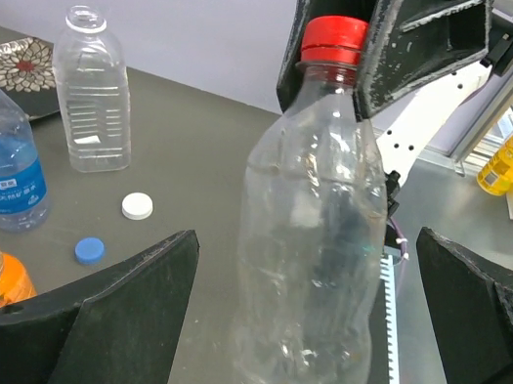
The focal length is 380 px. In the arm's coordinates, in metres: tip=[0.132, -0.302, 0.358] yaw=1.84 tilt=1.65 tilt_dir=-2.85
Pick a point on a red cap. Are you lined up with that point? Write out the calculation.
Red cap: at (333, 38)
Going straight down, the gripper lands at: (305, 239)
Gap right in the picture ~ -0.005 m (measured parallel to the ground, though from here the point appears right of the landing spot)
Gap up in the picture ~ 0.044 m
Picture right, in the arm's axes = (cos(yaw), sin(yaw)) = (cos(1.84), sin(1.84)) = (-0.266, 0.964)
Picture up, in the arm's axes = (-sin(yaw), cos(yaw)) = (-0.964, -0.266)
Move = gap right * picture right + gap up * picture up = -0.005 * (-0.266, 0.964) + 0.044 * (-0.964, -0.266) = (-0.041, -0.017) m
New position = tip + move = (0.132, -0.302) + (-0.041, -0.017) = (0.091, -0.319) m
Length of the move = sqrt((-0.041)**2 + (-0.017)**2) = 0.044 m
Lined up (within 0.02 m)? 0.044 >= 0.02, so no
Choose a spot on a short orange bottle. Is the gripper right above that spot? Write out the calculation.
Short orange bottle: at (8, 281)
Going straight down, the gripper lands at: (305, 239)
Gap right in the picture ~ -0.219 m
Gap up in the picture ~ 0.093 m (measured parallel to the ground, though from here the point appears below the landing spot)
Picture right, in the arm's axes = (cos(yaw), sin(yaw)) = (cos(1.84), sin(1.84)) = (-0.266, 0.964)
Picture up, in the arm's axes = (-sin(yaw), cos(yaw)) = (-0.964, -0.266)
Move = gap right * picture right + gap up * picture up = -0.219 * (-0.266, 0.964) + 0.093 * (-0.964, -0.266) = (-0.031, -0.236) m
New position = tip + move = (0.132, -0.302) + (-0.031, -0.236) = (0.101, -0.538) m
Length of the move = sqrt((-0.031)**2 + (-0.236)**2) = 0.238 m
Lined up (within 0.02 m)? 0.238 >= 0.02, so no
